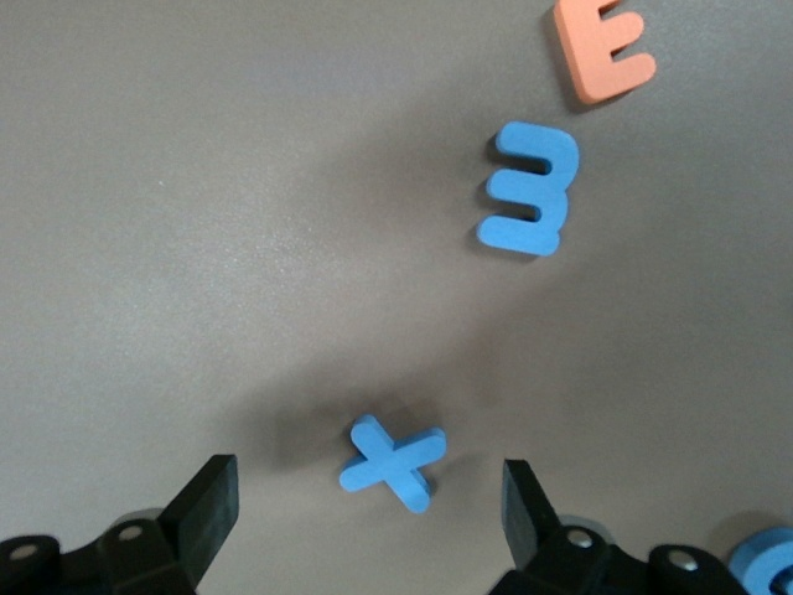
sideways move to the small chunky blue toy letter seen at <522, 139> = 46 millimeters right
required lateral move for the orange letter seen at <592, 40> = Right
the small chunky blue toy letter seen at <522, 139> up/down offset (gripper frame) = 112 millimeters up
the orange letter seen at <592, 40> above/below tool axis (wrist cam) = 138 millimeters up
